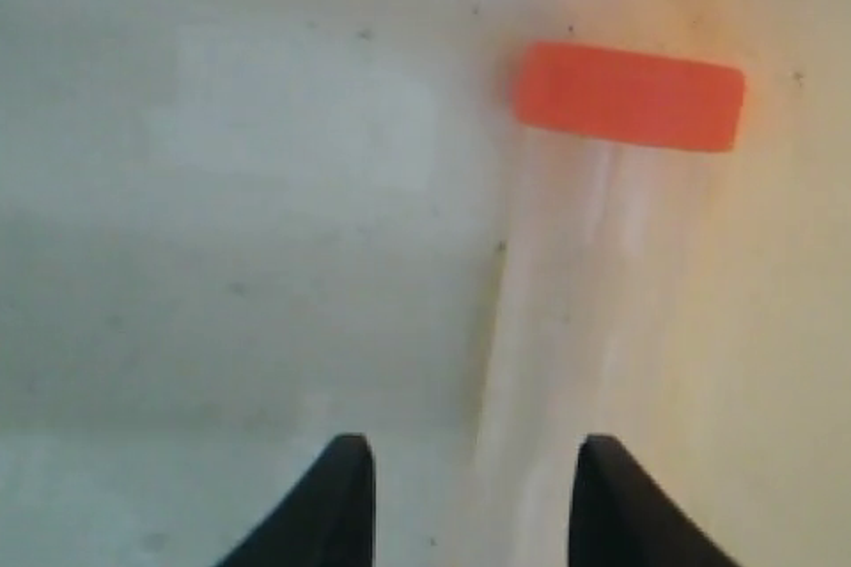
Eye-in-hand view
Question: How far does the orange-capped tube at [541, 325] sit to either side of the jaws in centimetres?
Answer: 1.1 cm right

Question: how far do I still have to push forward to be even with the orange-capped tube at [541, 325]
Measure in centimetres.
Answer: 3.9 cm

